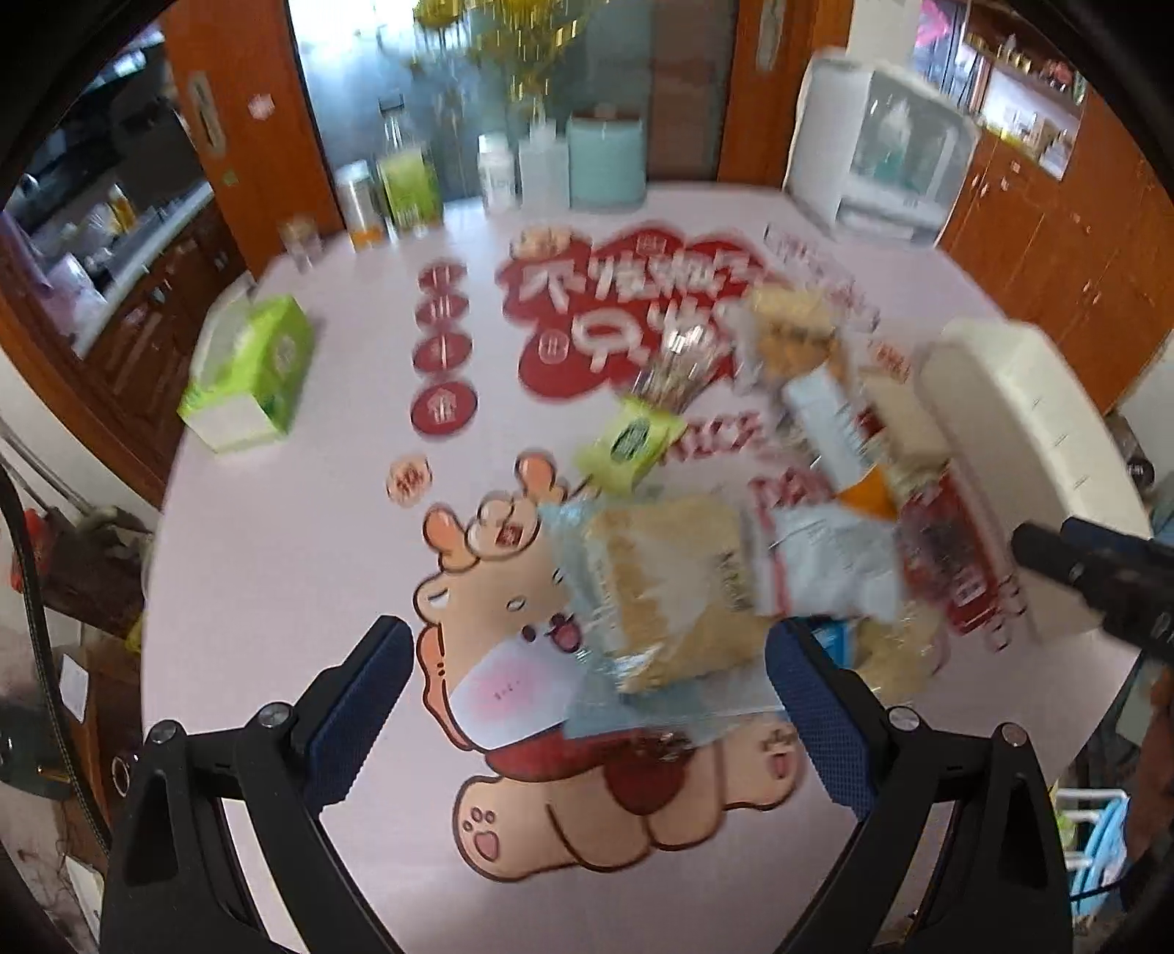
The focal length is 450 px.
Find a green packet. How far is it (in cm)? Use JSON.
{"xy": [642, 432], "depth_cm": 30.3}
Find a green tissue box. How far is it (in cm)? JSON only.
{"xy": [250, 359], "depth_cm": 28.5}
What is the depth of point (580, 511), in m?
0.265
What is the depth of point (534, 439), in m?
0.320
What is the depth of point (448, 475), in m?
0.305
